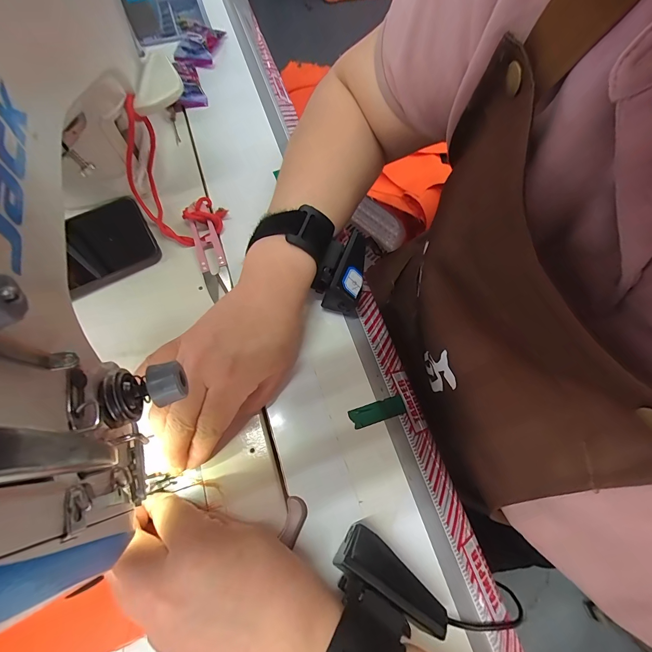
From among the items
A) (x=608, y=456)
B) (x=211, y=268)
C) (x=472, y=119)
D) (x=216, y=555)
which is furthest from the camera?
(x=211, y=268)

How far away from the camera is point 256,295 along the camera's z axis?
22.8 cm

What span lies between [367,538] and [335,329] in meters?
0.154

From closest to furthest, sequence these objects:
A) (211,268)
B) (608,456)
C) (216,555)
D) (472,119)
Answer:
1. (608,456)
2. (216,555)
3. (472,119)
4. (211,268)

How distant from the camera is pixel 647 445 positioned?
137 millimetres

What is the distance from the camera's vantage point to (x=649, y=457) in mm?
137

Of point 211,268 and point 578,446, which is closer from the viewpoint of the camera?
point 578,446

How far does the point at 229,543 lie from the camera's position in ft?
0.586

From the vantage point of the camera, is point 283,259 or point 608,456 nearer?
point 608,456

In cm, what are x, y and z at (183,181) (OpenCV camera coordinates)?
(-15.2, -15.5, 34.7)

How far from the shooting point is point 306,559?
22.4 cm

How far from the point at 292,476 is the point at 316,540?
0.149 feet

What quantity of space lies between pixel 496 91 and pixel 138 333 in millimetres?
308

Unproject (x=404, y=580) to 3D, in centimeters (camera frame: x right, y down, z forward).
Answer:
(4.9, 15.7, 20.0)

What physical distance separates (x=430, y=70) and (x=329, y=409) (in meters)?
0.242

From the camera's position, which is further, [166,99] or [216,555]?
[166,99]

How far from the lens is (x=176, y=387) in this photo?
14.2 cm

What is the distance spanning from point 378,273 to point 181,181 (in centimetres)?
26.2

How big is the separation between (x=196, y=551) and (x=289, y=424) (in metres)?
0.100

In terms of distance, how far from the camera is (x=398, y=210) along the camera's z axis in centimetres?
56.1

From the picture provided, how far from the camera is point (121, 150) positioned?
26.8cm

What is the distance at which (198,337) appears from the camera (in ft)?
0.750

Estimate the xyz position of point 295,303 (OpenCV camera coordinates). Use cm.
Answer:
(-2.3, -1.7, 23.7)
